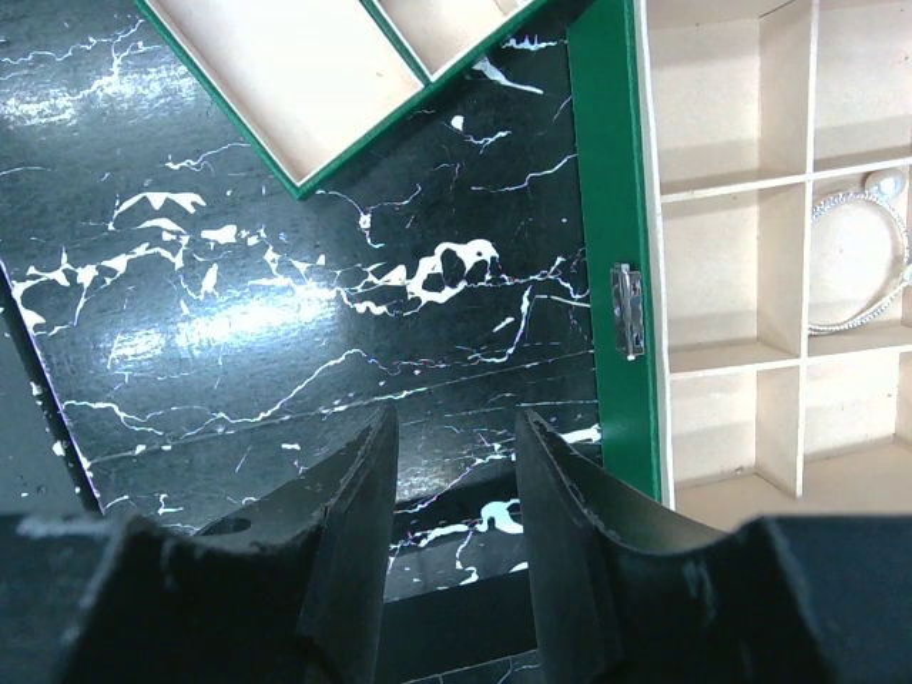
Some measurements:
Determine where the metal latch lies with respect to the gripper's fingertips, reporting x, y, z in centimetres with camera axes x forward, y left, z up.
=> (5.8, -6.2, 4.4)
